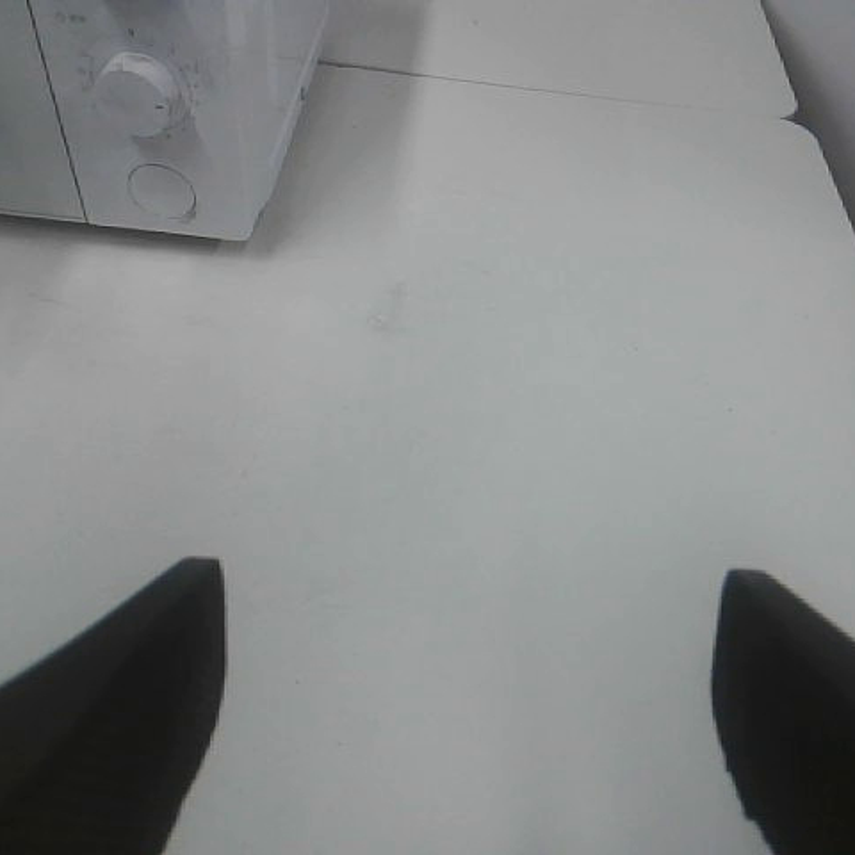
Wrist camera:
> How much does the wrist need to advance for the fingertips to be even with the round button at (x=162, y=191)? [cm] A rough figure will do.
Approximately 40cm.
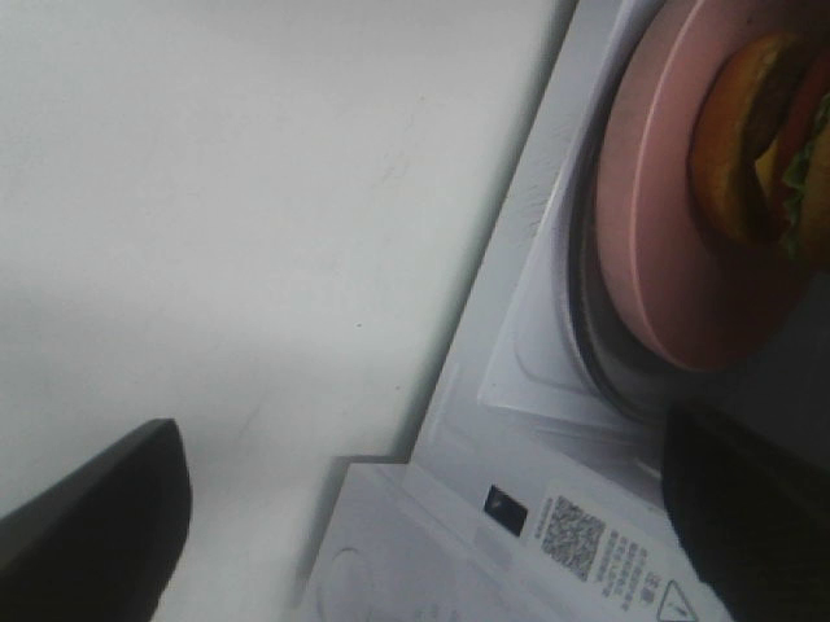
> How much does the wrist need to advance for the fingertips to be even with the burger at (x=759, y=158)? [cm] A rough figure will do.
Approximately 19cm.
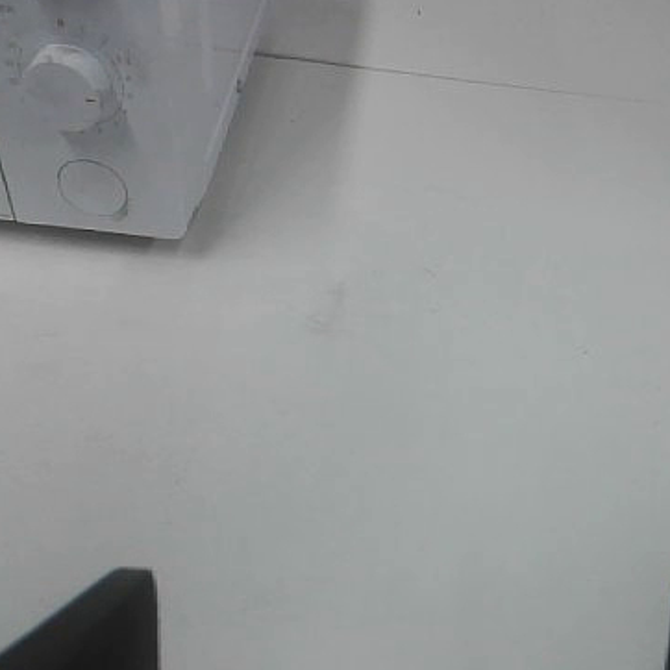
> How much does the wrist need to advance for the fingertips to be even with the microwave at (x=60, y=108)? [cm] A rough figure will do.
Approximately 36cm.
